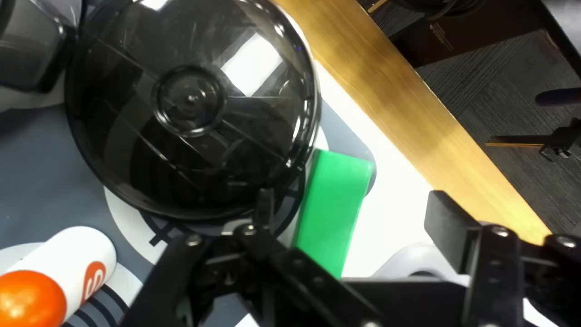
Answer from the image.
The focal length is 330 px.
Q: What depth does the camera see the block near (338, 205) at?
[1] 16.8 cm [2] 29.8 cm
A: 1
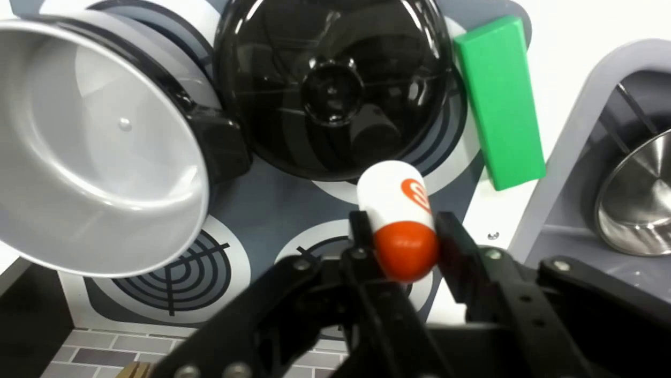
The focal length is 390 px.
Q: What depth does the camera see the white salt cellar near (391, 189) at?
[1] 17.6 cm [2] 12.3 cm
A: 1
